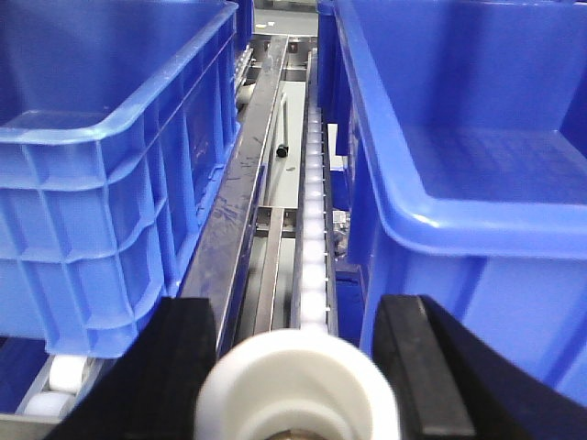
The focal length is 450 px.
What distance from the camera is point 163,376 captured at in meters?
0.081

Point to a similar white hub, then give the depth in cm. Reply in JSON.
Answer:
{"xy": [298, 390], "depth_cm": 9.5}

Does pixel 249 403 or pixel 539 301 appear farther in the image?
pixel 539 301

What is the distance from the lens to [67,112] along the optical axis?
2.056 ft

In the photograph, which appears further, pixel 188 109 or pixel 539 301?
pixel 188 109

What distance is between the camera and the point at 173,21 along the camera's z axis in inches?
21.76

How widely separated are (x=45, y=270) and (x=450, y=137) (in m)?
0.500

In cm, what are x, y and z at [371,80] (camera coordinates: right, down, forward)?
(4.8, -7.9, 28.5)

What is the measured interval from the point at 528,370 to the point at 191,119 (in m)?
0.293

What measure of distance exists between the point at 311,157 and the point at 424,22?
0.686 feet

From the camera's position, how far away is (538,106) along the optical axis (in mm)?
598

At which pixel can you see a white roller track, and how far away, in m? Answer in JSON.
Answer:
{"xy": [314, 230], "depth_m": 0.460}

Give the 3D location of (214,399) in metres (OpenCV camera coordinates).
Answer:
(-0.015, 0.036, 0.085)

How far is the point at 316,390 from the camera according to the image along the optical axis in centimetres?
9.5

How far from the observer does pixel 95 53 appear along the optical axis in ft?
1.902

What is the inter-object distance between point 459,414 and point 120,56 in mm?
604

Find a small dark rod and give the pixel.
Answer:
(285, 134)

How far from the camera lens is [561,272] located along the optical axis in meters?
0.202

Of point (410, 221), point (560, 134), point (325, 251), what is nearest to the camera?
point (410, 221)

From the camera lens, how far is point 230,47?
1.651ft
